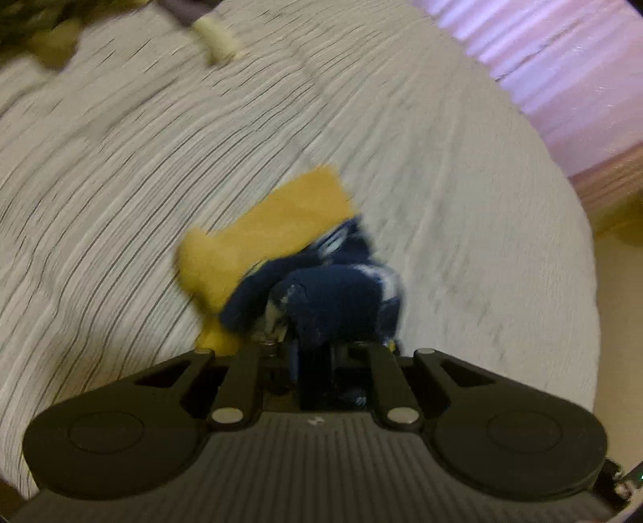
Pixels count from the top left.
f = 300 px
is the camera less than 30 millimetres away from the surface at column 302, row 441
Answer: nope
farther from camera: the surface at column 130, row 469 or the surface at column 240, row 411?
Answer: the surface at column 240, row 411
Please tell me the depth of the surface at column 474, row 467 as seen from the camera. Roughly is fine. Don't use digits.
Answer: forty-two millimetres
dist the surface at column 240, row 411 to the surface at column 130, row 469? Roughly is fine. Don't use digits.
Answer: thirty millimetres
